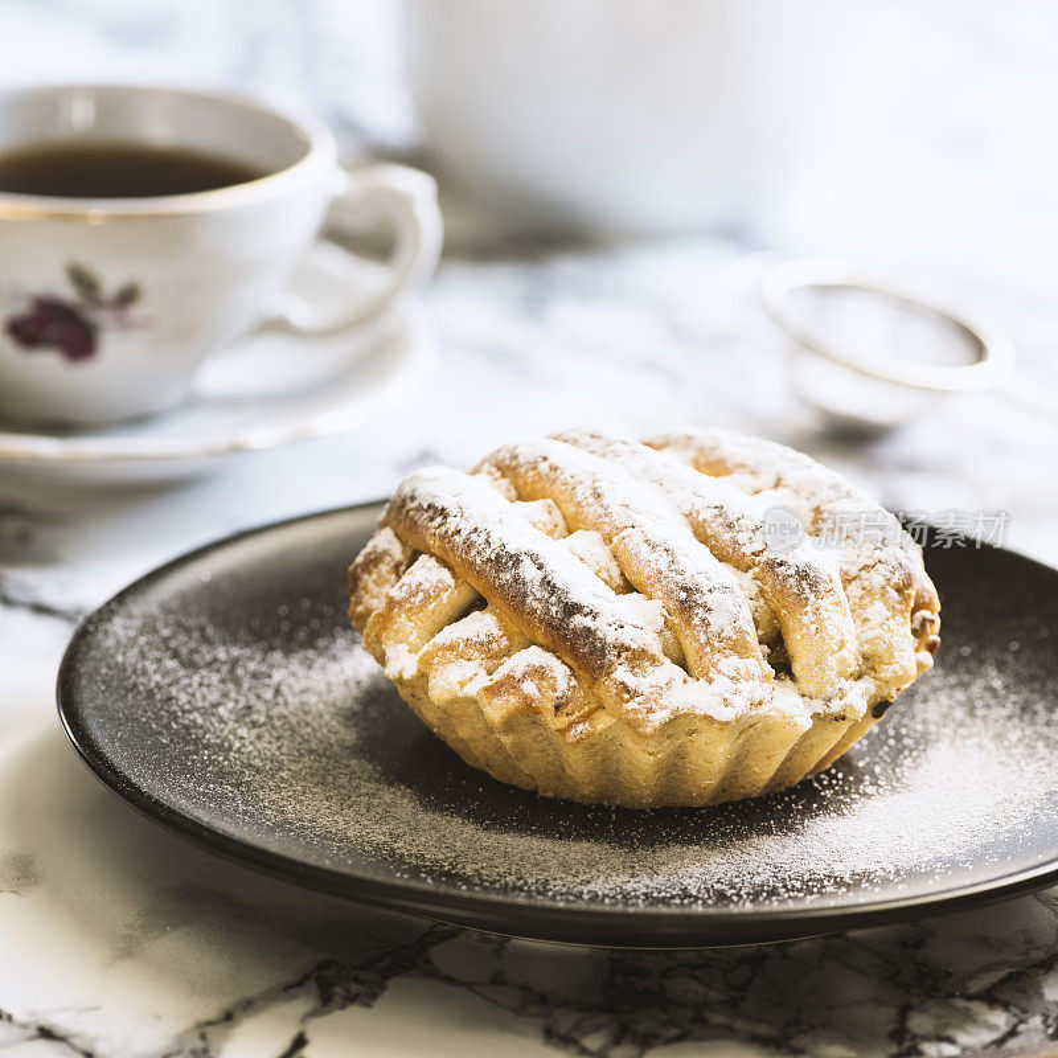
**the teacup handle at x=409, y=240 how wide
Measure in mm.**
approx. 25 mm

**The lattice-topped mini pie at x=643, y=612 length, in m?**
approx. 0.085 m

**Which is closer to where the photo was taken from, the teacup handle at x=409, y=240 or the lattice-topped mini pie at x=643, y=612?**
the lattice-topped mini pie

